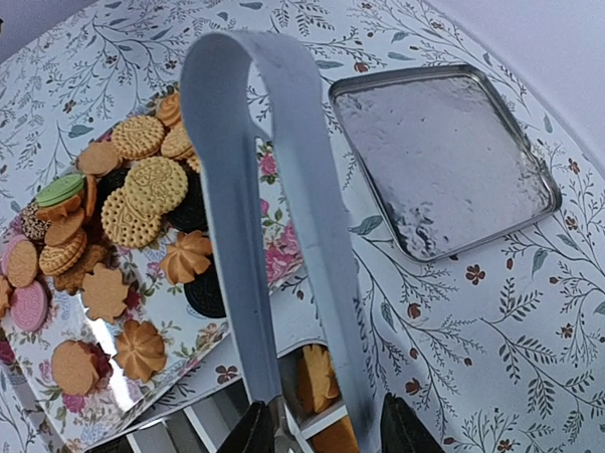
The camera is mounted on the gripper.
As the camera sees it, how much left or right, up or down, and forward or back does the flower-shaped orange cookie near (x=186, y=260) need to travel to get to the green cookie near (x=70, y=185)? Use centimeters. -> left 10.4 cm, up 5.6 cm, back 0.2 cm
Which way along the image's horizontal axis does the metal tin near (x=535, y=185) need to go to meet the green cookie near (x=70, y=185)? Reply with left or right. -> left
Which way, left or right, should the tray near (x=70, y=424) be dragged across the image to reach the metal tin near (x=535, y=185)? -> right
